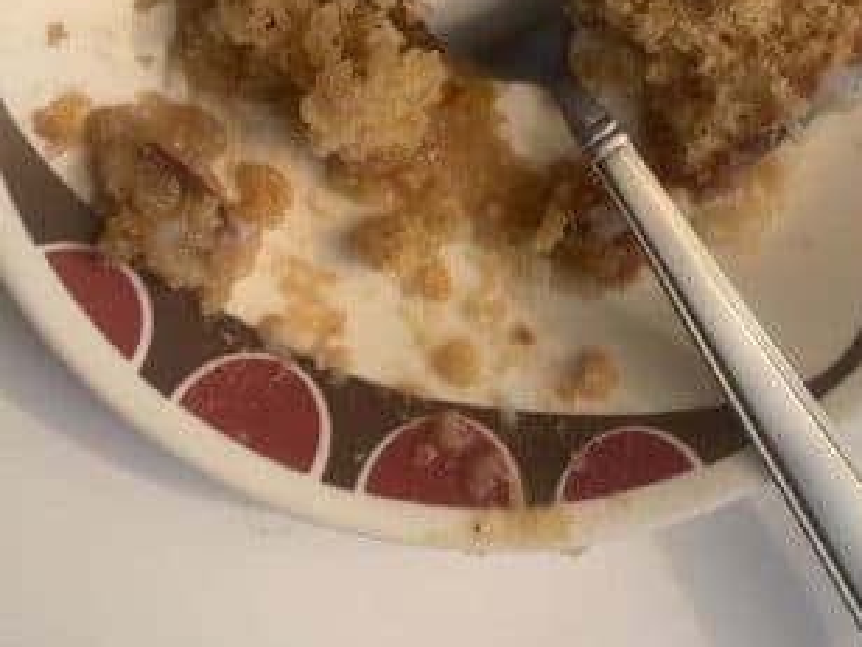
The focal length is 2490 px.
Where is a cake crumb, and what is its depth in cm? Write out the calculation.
Pixel: (169, 197)
Endpoints: (121, 105), (222, 303)
Apparent size = √((222 - 121)² + (303 - 105)²) = 222 px
Real size ≈ 3.5 cm
Depth = focal length · real size / apparent size = 2490 · 3.5 / 222 = 39.3 cm
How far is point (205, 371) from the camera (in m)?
0.39
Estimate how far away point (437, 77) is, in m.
0.40
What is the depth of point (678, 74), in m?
0.41
